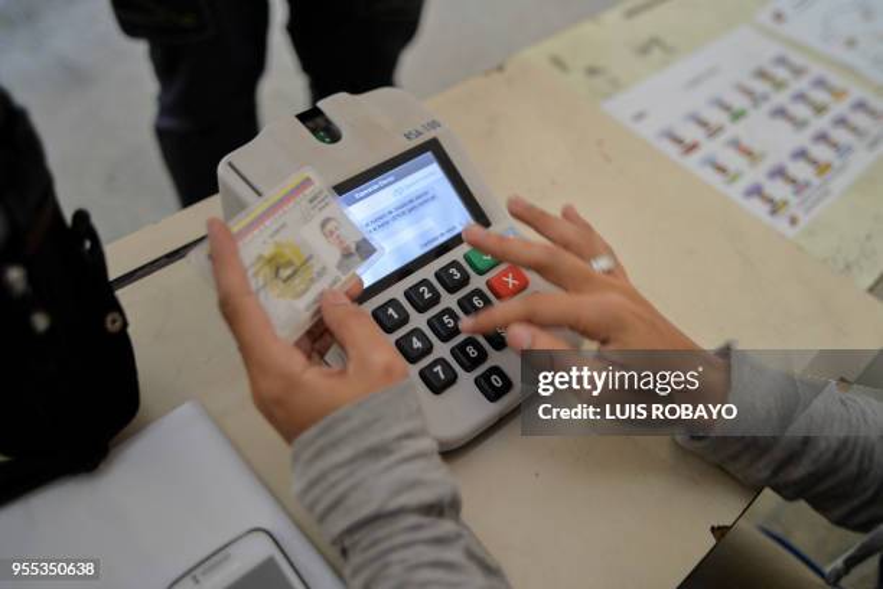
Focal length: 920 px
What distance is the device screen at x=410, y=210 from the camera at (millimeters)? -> 525
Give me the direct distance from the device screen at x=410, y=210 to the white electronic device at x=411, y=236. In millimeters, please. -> 15
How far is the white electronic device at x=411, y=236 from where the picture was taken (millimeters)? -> 523
